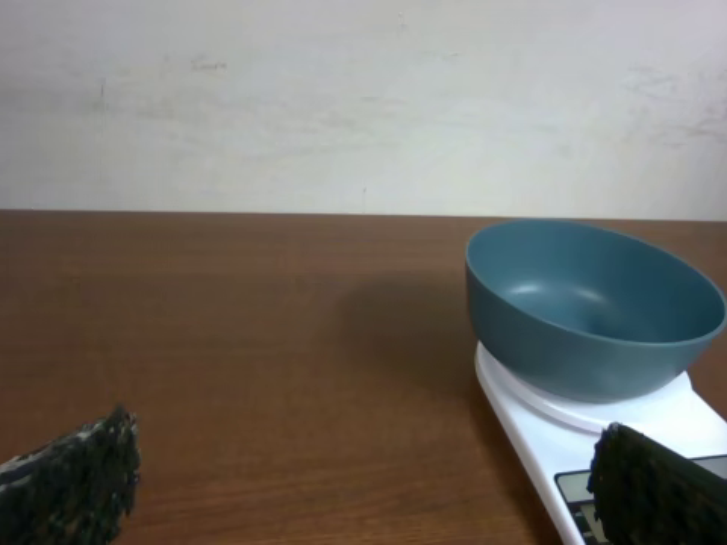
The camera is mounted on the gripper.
1. Between the spot at (494, 67) and the spot at (65, 206), what's the distance?
A. 52.9 cm B. 37.2 cm
A.
2. Let me know whether the spot at (65, 206) is farther from the camera than 100 cm.
A. No B. Yes
A.
3. Which is nearest the camera out of the spot at (76, 467) and the spot at (494, 67)?
A. the spot at (494, 67) B. the spot at (76, 467)
B.
4. Depth to the spot at (100, 218), please.
A. 123.4 cm B. 584.2 cm C. 268.5 cm D. 56.7 cm
D.
5. Please compare the spot at (364, 450) and the spot at (156, 218) and say which is nearer to the camera.
A. the spot at (156, 218) B. the spot at (364, 450)
B.
6. Depth of the spot at (441, 133) from the viewer?
A. 29.4 cm B. 60.7 cm
B.
